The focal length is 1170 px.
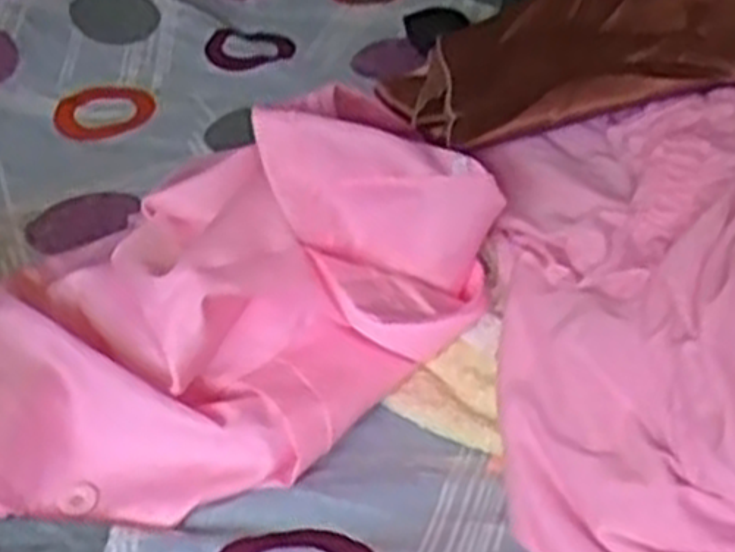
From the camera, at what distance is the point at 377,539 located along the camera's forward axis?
24.99 inches

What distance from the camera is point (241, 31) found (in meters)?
1.12

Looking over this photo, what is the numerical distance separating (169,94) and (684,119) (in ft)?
1.71

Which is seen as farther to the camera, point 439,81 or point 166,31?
point 166,31

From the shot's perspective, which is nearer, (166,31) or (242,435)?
(242,435)

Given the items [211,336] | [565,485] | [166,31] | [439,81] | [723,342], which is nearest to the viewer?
[723,342]

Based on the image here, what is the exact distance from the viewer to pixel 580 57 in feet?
2.51

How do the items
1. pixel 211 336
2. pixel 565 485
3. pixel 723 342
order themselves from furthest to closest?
pixel 211 336 → pixel 565 485 → pixel 723 342

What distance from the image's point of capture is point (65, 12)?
1113 millimetres

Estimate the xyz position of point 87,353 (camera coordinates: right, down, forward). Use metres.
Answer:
(-0.163, 0.045, 0.674)

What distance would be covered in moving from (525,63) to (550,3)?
4.7 centimetres

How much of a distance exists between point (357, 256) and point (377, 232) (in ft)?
0.08

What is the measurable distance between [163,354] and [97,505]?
0.308 feet

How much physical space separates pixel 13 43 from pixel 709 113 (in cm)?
66.1

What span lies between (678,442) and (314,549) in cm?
19.6

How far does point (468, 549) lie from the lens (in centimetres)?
63.3

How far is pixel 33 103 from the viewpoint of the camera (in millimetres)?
1028

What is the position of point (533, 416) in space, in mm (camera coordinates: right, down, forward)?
(89, 76, 641)

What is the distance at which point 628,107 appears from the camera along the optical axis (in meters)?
0.72

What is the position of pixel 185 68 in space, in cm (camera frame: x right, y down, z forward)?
(-16.8, -19.2, 107.9)

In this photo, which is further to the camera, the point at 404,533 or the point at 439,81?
the point at 439,81

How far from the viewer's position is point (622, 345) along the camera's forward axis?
2.082 ft

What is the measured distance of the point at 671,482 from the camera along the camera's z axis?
0.58 meters
